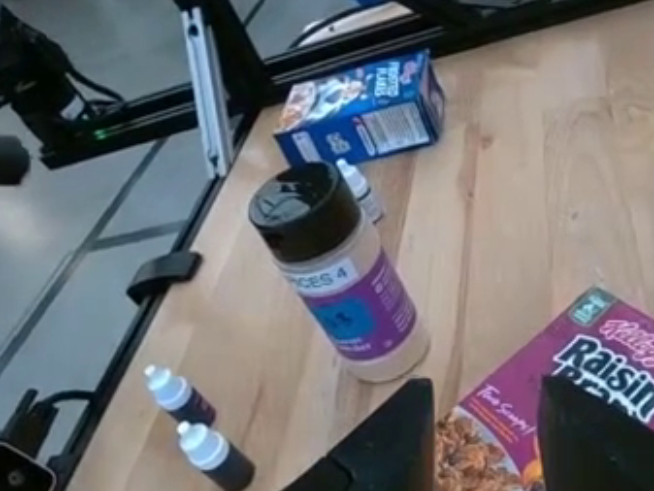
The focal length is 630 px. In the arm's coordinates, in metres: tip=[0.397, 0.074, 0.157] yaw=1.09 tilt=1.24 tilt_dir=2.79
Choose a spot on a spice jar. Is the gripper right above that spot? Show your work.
Spice jar: pixel (338, 274)
Spot straight below the gripper: below the picture
Offset right in the picture ≈ -0.075 m
Offset up in the picture ≈ 0.142 m
Picture right, in the arm's axes = (cos(yaw), sin(yaw)) = (cos(1.09), sin(1.09)) = (0.462, 0.887)
Picture up, in the arm's axes = (-sin(yaw), cos(yaw)) = (-0.887, 0.462)
Move = offset right × picture right + offset up × picture up = -0.075 × (0.462, 0.887) + 0.142 × (-0.887, 0.462) = (-0.161, -0.001) m
Goal = tip + move = (0.397, 0.074) + (-0.161, -0.001) = (0.236, 0.073) m
Length of the move = √((-0.161)² + (-0.001)²) = 0.161 m
Lined up (within 0.02 m)? 0.161 ≥ 0.02, so no
